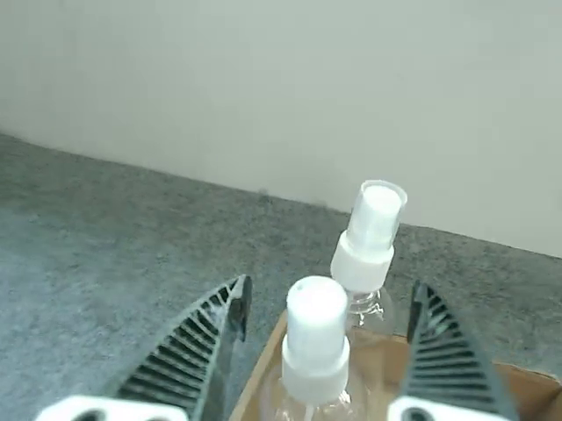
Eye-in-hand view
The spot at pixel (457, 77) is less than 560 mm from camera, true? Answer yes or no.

Yes.

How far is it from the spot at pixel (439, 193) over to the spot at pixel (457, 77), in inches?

Around 3.8 in.

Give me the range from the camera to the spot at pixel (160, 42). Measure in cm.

Around 36.1 cm.

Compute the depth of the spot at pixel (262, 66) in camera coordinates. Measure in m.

Around 0.336 m.

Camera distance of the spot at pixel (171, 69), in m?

Around 0.372 m.

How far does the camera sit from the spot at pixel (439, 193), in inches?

Around 13.2 in.

